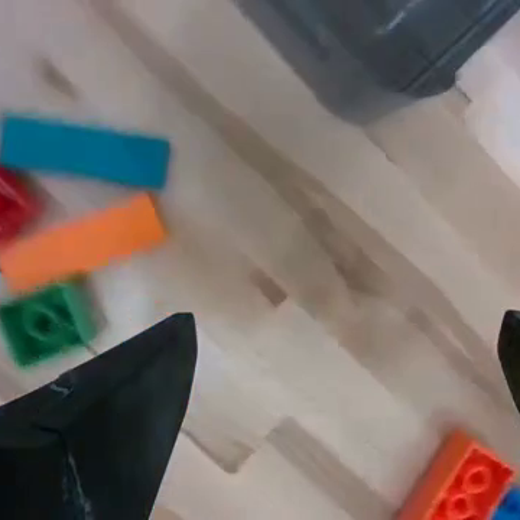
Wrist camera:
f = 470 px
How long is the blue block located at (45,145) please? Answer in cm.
About 7.1 cm, I think.

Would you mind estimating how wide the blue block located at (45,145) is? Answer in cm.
Something like 2.1 cm.

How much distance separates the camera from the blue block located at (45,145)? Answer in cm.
The blue block located at (45,145) sits about 20.5 cm away.

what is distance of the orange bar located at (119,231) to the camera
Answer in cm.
Depth: 21.1 cm.

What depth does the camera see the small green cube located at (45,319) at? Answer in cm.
Approximately 20.3 cm.

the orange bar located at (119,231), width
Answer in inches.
It measures about 0.9 in.

